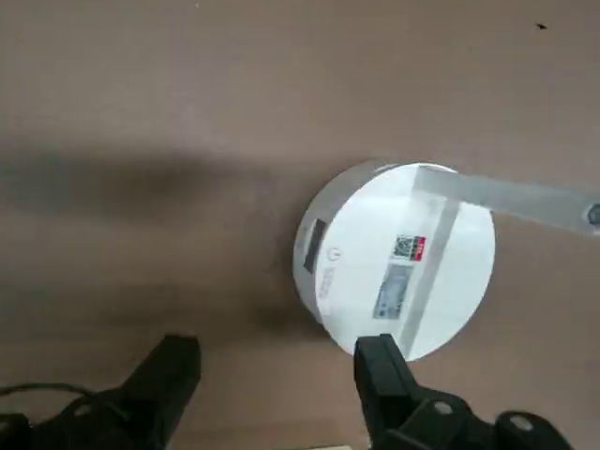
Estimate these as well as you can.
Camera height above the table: 8 in
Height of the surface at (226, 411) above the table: 0 in
